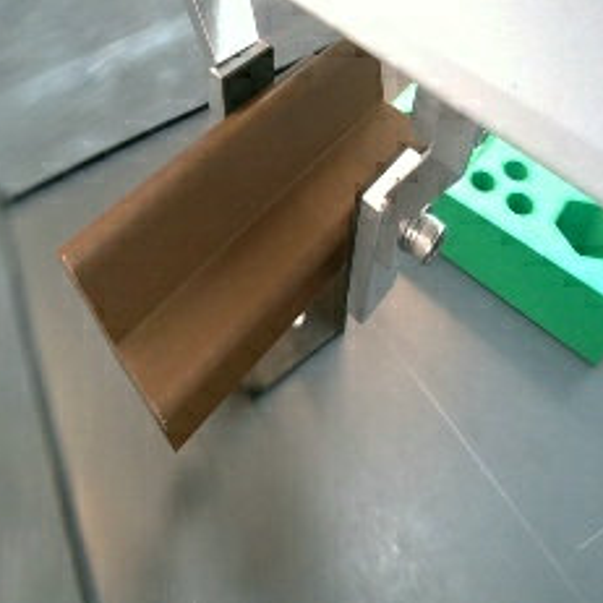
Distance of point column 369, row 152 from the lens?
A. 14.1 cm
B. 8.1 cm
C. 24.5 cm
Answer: A
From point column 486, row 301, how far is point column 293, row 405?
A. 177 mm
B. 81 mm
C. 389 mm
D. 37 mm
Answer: A
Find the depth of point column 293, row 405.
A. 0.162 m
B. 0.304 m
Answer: B
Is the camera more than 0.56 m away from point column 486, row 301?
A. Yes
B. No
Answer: B
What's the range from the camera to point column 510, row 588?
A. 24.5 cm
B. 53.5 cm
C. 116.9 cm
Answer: A
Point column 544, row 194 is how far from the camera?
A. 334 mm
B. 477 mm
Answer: A
